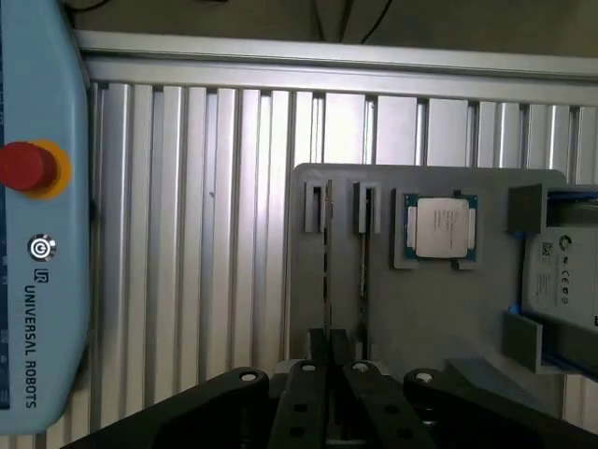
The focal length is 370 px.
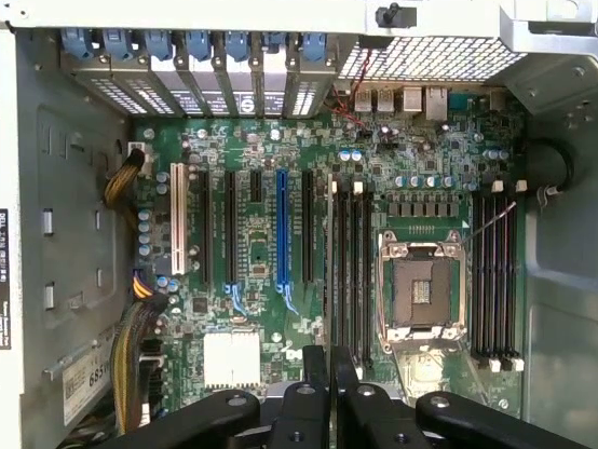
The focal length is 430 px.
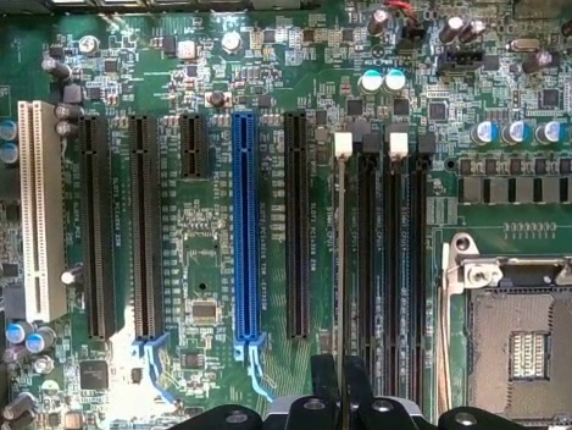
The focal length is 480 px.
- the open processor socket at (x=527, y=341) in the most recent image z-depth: 193 millimetres
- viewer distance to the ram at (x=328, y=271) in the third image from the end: 271 millimetres
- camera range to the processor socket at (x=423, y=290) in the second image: 355 millimetres
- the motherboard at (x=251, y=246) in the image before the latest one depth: 345 millimetres
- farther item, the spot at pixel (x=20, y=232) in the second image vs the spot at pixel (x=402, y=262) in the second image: the spot at pixel (x=402, y=262) in the second image
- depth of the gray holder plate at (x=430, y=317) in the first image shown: 274 millimetres
